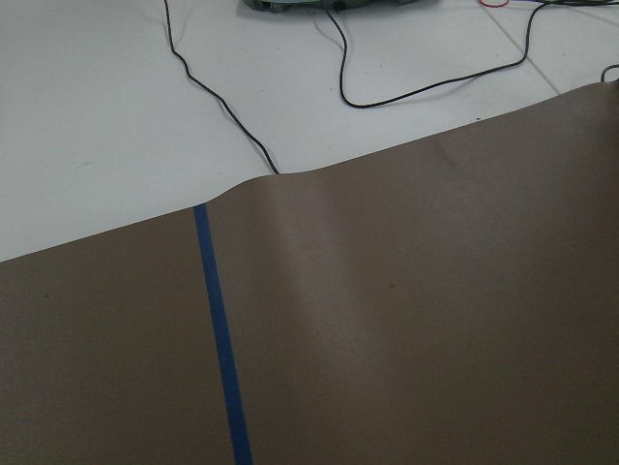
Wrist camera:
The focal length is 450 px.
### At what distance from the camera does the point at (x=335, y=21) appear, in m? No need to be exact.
About 0.64 m from the camera.

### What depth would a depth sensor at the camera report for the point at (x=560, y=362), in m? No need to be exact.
0.27 m or so.

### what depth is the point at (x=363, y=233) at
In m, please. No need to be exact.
It's 0.33 m away.

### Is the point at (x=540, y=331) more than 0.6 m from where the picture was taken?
no

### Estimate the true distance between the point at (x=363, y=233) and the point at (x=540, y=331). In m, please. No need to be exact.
Straight line: 0.13 m.

